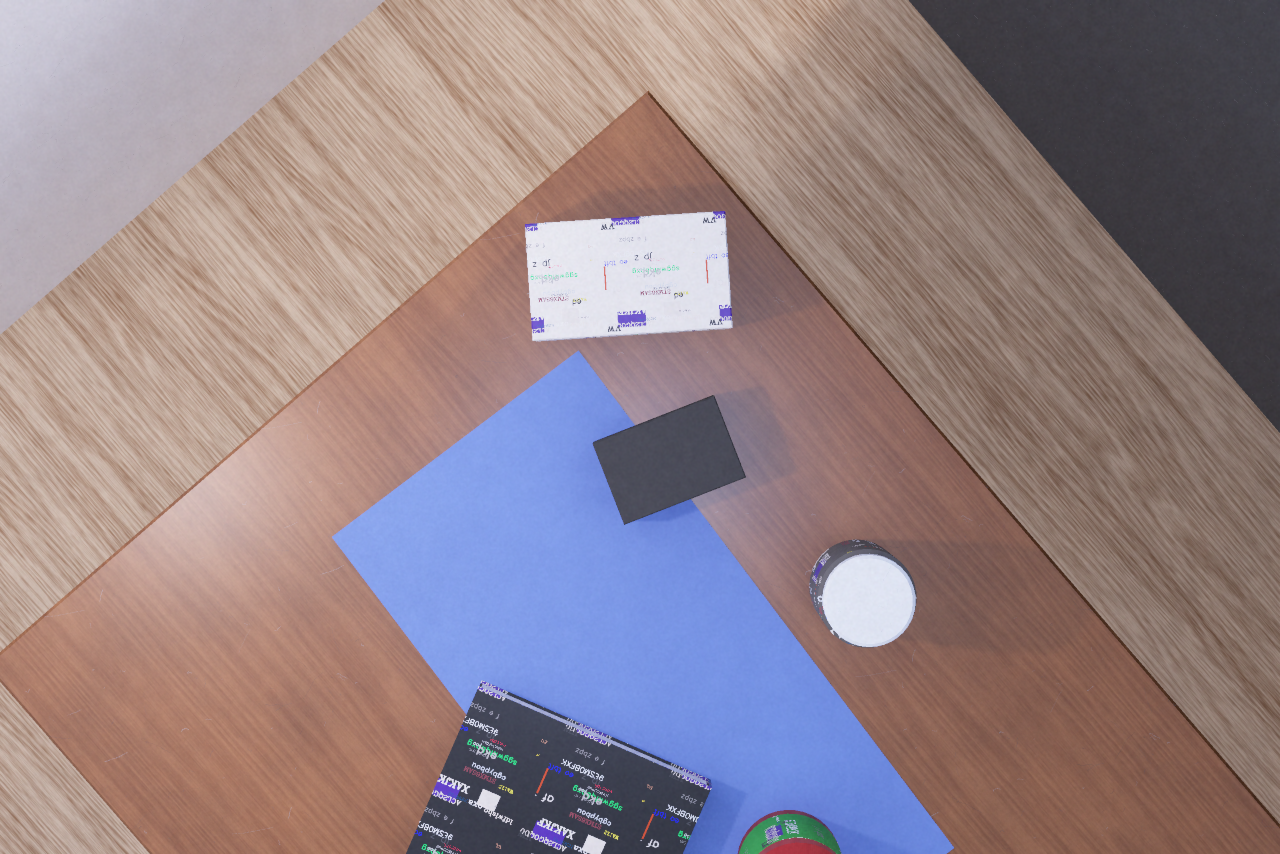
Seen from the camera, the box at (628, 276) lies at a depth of 5.3 ft.
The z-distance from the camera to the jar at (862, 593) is 5.2 ft.
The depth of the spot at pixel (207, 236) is 8.3 ft.
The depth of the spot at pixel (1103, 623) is 5.6 ft.
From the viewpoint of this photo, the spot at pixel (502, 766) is 5.5 ft away.
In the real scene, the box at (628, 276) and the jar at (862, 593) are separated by 0.8 ft, point to point.
